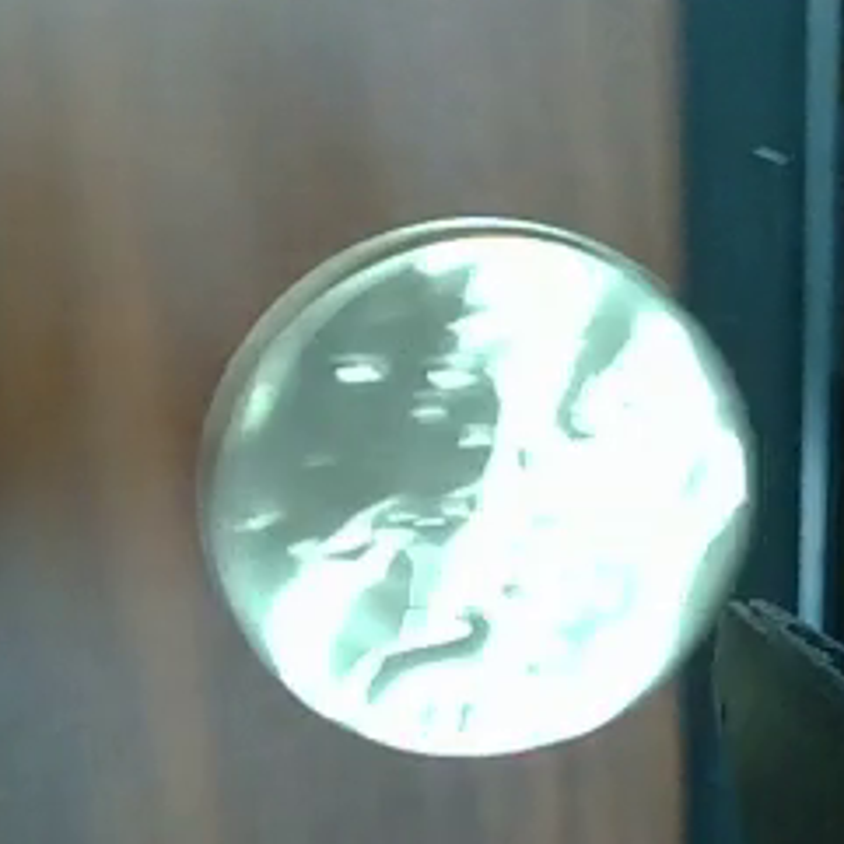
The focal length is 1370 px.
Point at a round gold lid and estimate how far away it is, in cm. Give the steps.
Position in the image: (478, 474)
Edges: (281, 677), (663, 296)
Apparent span = √((663 − 281)² + (677 − 296)²) = 540 px
True span ≈ 8.2 cm
Distance from the camera = focal length × true span ÷ apparent span = 1370 × 8.2 ÷ 540 = 20.8 cm
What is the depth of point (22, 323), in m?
0.201
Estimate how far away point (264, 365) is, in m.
0.200
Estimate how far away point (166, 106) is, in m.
0.197
